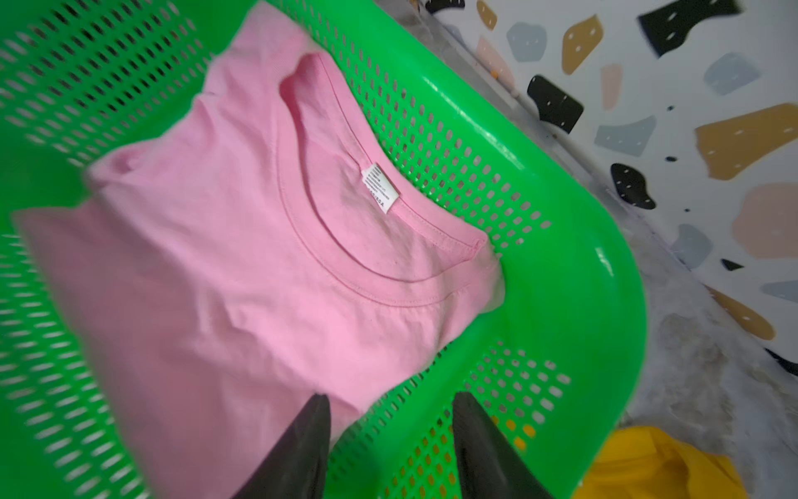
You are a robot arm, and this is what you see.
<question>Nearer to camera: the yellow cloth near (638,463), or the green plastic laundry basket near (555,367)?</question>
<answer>the green plastic laundry basket</answer>
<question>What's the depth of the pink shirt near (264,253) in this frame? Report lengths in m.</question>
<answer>~0.198 m</answer>
